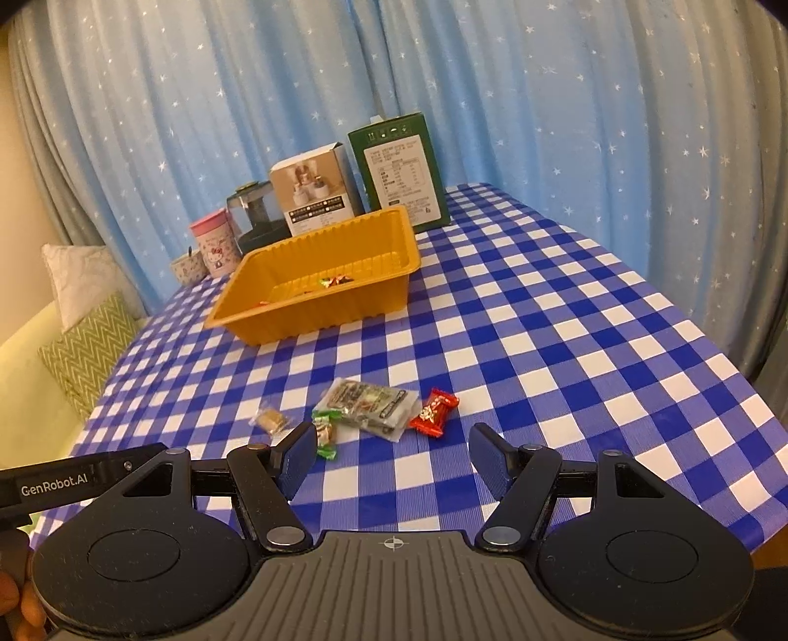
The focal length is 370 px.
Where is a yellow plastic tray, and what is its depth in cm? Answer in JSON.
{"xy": [370, 248], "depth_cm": 55.6}
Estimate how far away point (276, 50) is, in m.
0.715
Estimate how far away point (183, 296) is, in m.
0.731
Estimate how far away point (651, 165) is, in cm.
71.6
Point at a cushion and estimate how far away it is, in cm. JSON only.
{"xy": [83, 274], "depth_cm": 104.9}
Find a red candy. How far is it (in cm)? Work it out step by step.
Pixel: (431, 419)
Endpoints: (423, 433), (445, 392)
Size in pixels = √((445 − 423)² + (433 − 392)²) = 47 px
Physical size ≈ 3.6 cm
Distance from the camera = focal length × physical size / size in pixels = 370 × 3.6 / 47 = 28.3 cm
